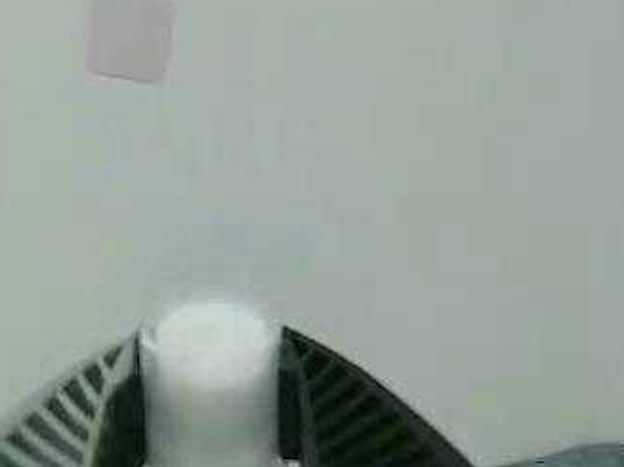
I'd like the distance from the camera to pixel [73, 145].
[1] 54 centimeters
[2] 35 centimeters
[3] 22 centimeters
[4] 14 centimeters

1

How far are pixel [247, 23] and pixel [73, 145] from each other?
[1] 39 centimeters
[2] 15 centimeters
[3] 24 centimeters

2

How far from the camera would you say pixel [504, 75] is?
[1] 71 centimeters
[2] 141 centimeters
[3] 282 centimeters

1

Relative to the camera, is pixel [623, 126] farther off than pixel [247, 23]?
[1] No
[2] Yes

2

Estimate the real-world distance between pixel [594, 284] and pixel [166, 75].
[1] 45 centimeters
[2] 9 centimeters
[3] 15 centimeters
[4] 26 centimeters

1

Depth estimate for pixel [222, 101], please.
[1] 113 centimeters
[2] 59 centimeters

2

